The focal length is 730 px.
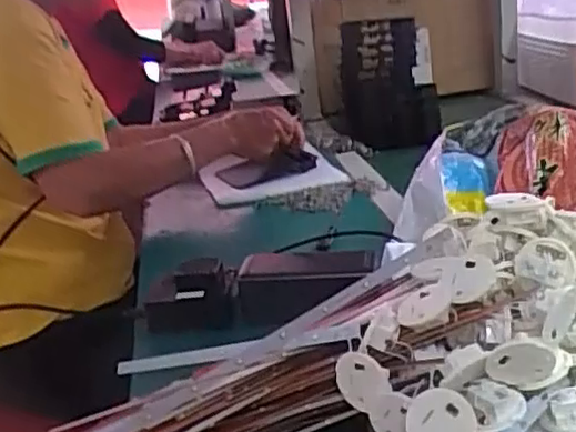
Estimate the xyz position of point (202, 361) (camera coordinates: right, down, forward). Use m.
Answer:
(-0.066, 0.113, 0.581)

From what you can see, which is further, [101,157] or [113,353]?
[113,353]

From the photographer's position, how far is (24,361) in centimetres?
151.4

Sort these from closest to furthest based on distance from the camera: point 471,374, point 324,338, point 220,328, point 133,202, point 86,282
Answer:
point 471,374 < point 324,338 < point 220,328 < point 133,202 < point 86,282

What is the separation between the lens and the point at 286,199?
1038 millimetres

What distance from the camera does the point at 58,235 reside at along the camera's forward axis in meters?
1.074

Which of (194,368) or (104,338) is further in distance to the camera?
(104,338)

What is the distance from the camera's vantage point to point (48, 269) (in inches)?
41.55

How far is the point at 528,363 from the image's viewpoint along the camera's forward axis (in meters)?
0.398

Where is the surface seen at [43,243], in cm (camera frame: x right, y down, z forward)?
(-33.4, 3.9, 106.1)

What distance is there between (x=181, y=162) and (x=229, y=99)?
467 mm

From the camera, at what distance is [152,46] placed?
8.783ft

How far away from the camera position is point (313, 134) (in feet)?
4.725

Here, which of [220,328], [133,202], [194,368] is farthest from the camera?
[133,202]

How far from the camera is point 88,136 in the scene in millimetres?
984

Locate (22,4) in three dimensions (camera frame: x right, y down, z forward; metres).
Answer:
(-0.338, -0.271, 1.001)

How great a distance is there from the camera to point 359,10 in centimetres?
162.4

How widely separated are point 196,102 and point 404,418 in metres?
1.208

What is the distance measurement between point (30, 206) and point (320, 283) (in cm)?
52.8

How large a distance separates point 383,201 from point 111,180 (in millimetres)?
367

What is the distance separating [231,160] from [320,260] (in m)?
0.511

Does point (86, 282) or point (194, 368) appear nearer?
point (194, 368)

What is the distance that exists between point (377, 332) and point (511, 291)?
0.094 metres
